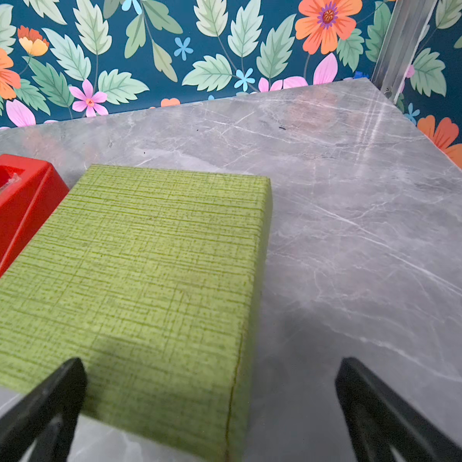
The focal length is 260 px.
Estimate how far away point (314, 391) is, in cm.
15.3
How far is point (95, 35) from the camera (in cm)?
36.6
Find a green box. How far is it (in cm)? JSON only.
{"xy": [129, 287], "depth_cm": 12.2}
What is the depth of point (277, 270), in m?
0.206
